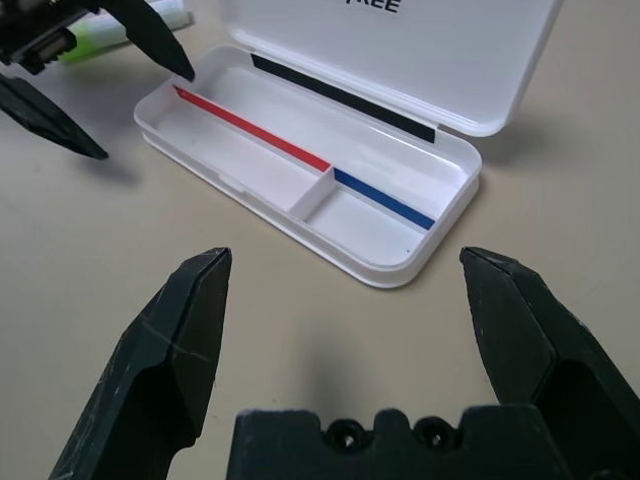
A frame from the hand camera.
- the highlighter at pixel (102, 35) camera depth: 307 mm
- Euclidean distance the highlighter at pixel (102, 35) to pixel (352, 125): 226 mm
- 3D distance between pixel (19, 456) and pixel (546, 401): 189 mm
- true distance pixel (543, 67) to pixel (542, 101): 31 mm
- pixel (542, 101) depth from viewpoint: 218 mm
